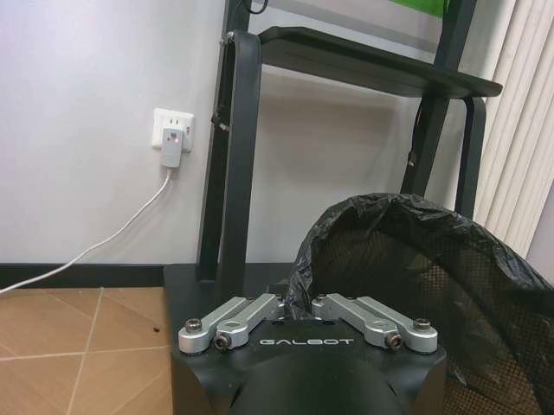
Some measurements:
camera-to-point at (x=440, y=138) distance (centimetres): 93.0
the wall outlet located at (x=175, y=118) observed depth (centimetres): 75.2
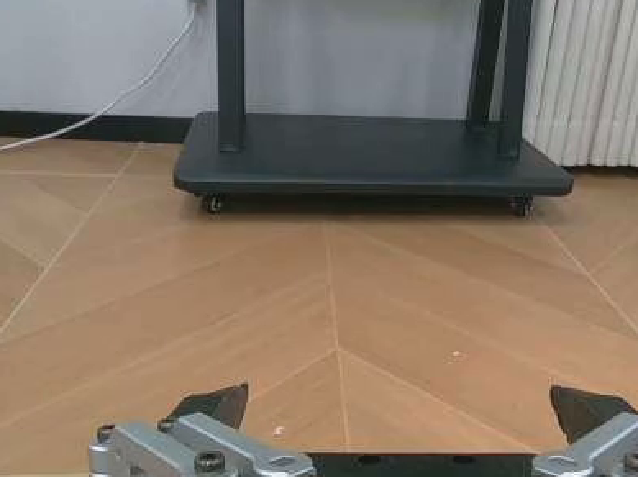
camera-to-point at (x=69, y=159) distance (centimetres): 137.3
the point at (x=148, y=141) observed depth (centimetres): 150.5
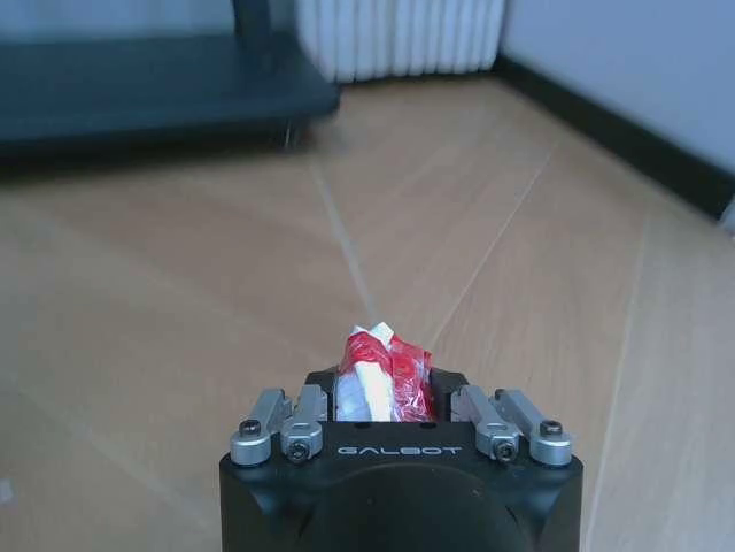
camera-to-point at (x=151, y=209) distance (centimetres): 51.8
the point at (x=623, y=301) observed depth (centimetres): 42.0
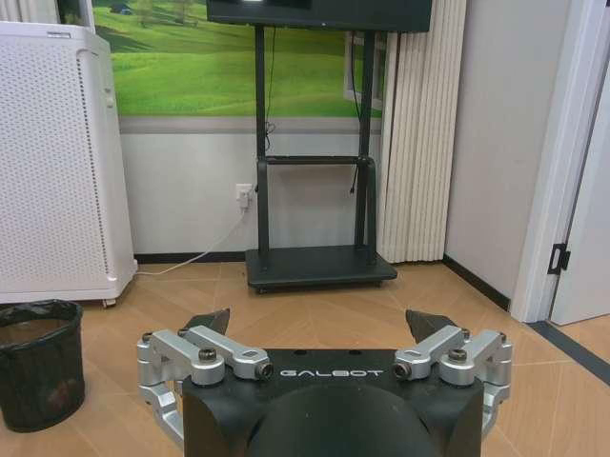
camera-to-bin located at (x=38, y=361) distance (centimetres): 88.5
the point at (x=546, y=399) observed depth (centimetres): 108.7
